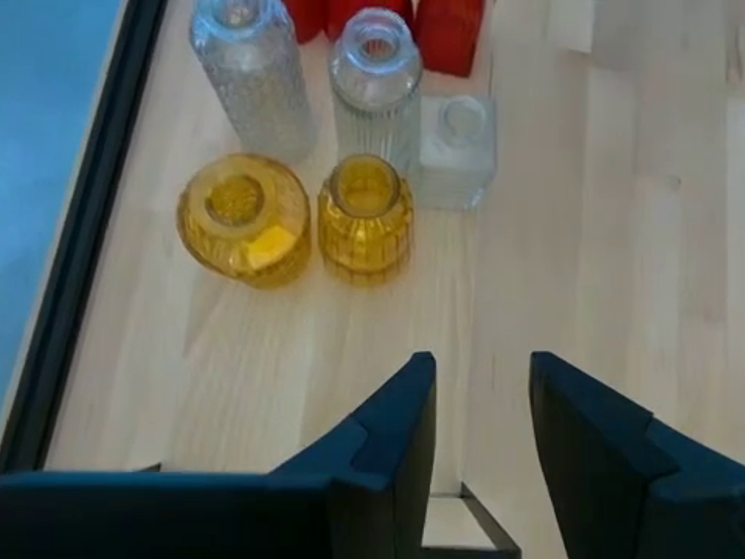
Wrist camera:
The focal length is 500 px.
Does the gripper lie to the right of the yellow vase seen at (x=241, y=201) in the frame?
yes
Keeping the yellow vase seen at (x=241, y=201) where it is, which way must the red vase seen at (x=452, y=55) be moved to reach it, right or left?
left
Can you tell me whether moving the gripper 20 cm forward would leave its fingertips short of the red vase seen at (x=452, y=55)?
yes
If a person carried the red vase seen at (x=452, y=55) to the yellow vase seen at (x=241, y=201), would they be moving it farther from the camera or closer to the camera?
closer
If the robot picked up the red vase seen at (x=452, y=55) and carried it over to the yellow vase seen at (x=241, y=201), would it move up or down in the image?
down
